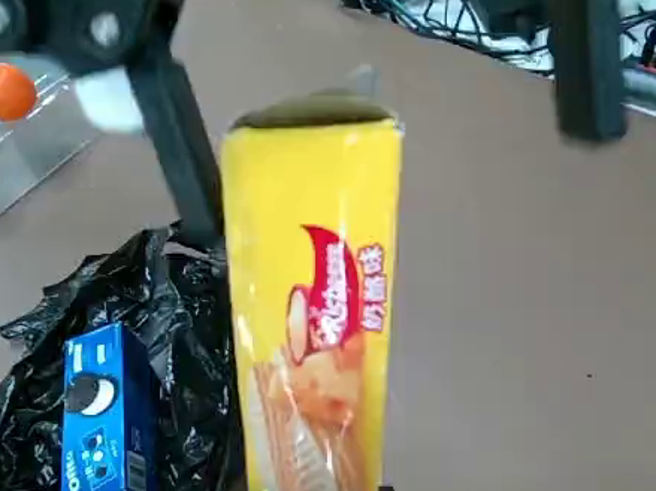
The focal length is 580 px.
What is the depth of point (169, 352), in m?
0.462
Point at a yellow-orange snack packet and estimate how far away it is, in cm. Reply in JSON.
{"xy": [308, 164], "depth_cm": 8.4}
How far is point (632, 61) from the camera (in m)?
0.644
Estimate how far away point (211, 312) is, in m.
0.499
